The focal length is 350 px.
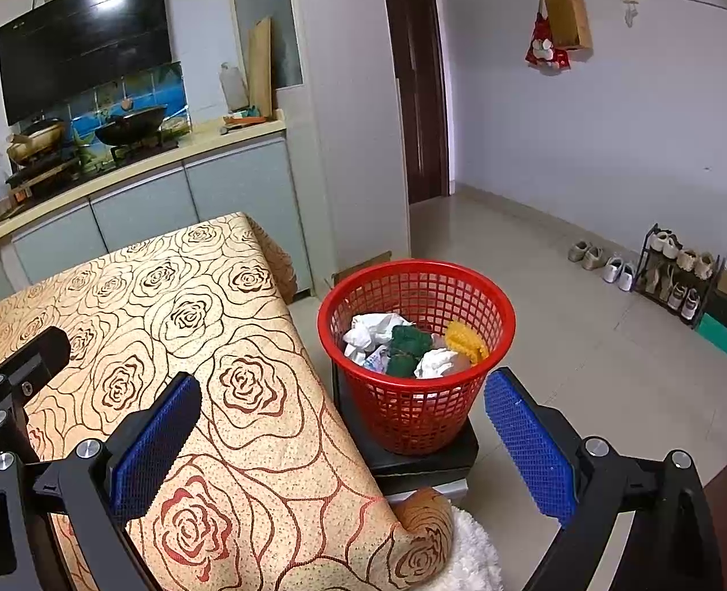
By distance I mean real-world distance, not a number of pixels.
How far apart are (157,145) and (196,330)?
3.853ft

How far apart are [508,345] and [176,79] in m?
1.72

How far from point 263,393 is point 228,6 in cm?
179.2

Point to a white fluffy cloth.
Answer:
(455, 588)

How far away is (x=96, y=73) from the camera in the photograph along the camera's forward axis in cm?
95.3

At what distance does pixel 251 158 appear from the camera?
113.2 cm

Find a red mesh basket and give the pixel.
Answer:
(418, 359)

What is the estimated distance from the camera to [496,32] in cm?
153.8

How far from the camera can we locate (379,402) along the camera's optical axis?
0.33 metres

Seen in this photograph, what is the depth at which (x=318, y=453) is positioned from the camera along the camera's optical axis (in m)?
0.23

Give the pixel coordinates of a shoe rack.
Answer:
(678,273)

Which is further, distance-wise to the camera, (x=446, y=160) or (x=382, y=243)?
(x=446, y=160)

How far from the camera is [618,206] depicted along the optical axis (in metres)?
1.44

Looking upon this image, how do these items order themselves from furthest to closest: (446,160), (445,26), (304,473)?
1. (446,160)
2. (445,26)
3. (304,473)

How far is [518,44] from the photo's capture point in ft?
4.80

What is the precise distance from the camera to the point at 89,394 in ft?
0.91

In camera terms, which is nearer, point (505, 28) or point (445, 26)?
point (505, 28)

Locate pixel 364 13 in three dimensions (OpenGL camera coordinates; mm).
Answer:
(18, 853, -820)

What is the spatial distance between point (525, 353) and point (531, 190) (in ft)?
4.03

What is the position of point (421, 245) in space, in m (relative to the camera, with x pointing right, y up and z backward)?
(0.313, 0.263, -1.866)
